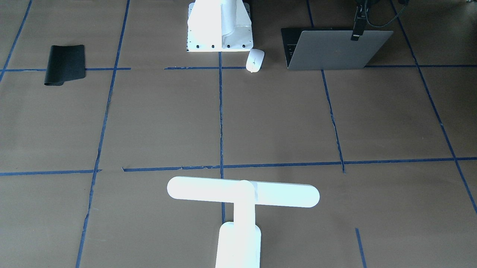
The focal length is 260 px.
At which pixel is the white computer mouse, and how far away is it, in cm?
(255, 59), 99.2 cm
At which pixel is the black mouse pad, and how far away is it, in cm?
(65, 63), 97.6 cm
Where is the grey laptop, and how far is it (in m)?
(308, 48), 0.875 m
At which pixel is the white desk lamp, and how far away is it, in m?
(239, 242), 0.423 m
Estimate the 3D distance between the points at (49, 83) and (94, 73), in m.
0.151
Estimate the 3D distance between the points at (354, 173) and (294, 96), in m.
0.340
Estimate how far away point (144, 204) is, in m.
0.778
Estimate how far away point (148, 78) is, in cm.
96.5
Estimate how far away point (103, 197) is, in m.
0.780
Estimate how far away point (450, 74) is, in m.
1.038
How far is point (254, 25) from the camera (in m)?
1.082
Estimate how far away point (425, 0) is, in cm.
121.8
